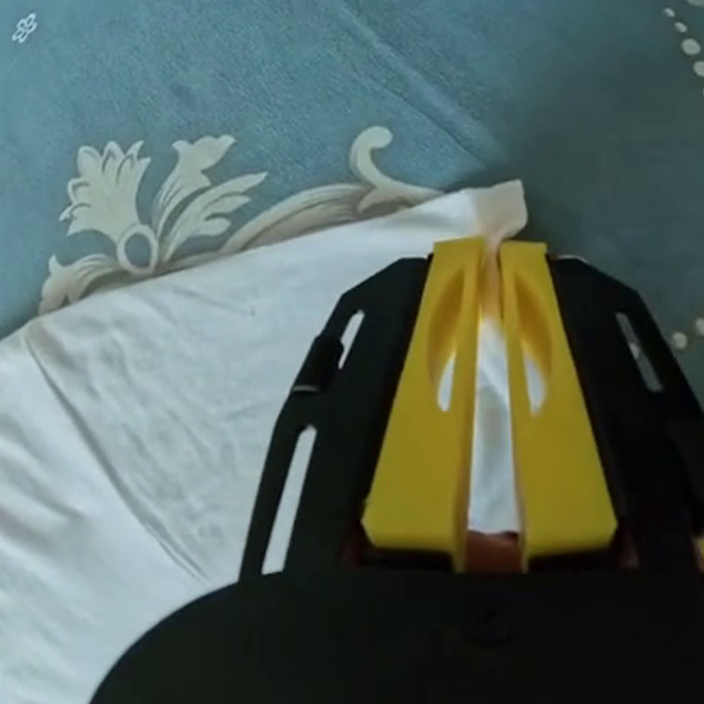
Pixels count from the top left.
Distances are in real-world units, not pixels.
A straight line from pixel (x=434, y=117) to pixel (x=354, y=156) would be 1.6 inches long.
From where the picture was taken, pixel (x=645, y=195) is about 6.9 inches away.
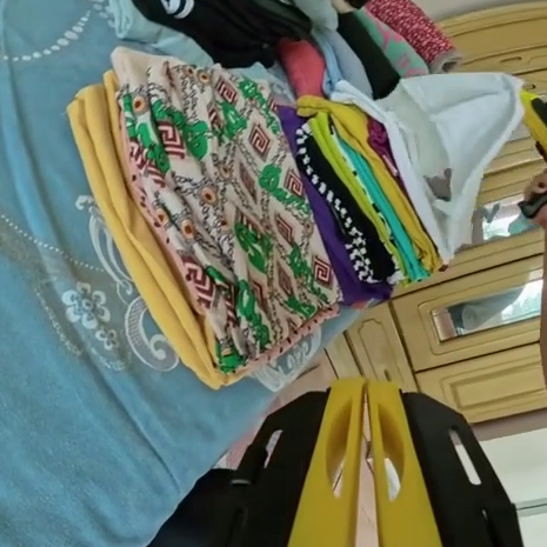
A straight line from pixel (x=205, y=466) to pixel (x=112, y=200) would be 14.0 inches long.
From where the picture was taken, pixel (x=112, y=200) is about 16.2 inches away.
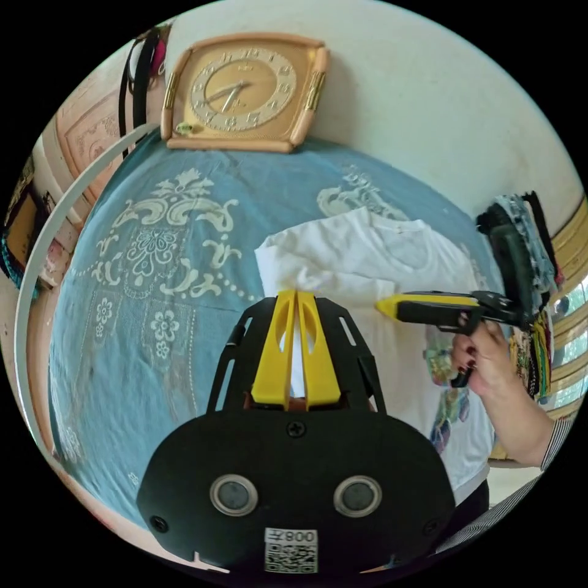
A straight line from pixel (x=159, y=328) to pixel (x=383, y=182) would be 23.3 inches long.
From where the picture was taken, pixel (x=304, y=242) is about 9.6 inches away.
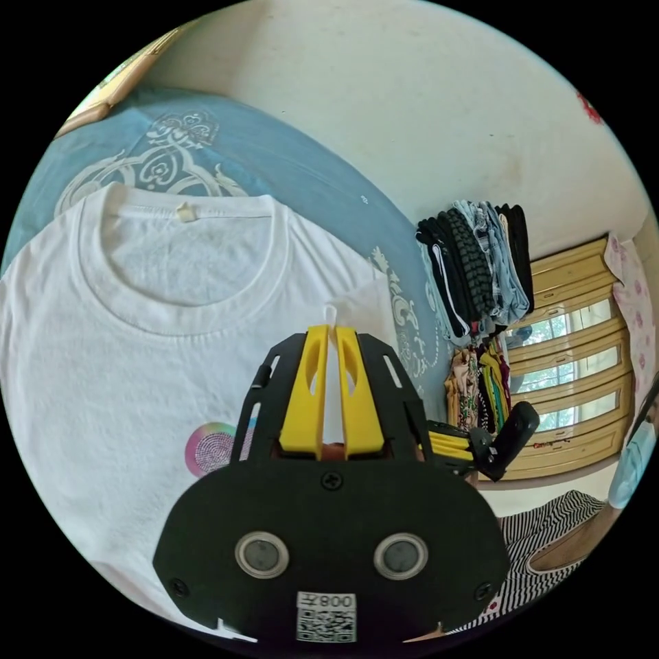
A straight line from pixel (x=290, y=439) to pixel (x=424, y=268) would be 27.8 inches long.
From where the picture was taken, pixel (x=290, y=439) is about 2.4 inches away.
